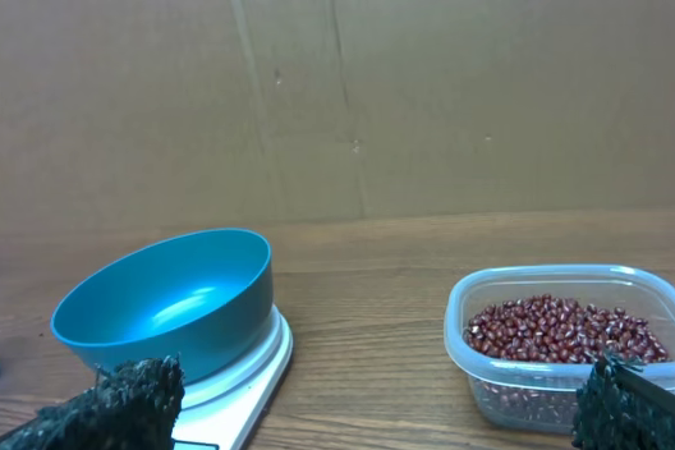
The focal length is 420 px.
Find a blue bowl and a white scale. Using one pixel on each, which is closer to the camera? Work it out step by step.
Blue bowl: pixel (178, 299), depth ≈ 40.8 cm
White scale: pixel (226, 400), depth ≈ 31.5 cm
Compare the depths: 31.5 < 40.8
Answer: white scale
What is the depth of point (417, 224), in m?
0.615
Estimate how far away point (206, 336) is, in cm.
29.1
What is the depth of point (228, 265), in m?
0.416
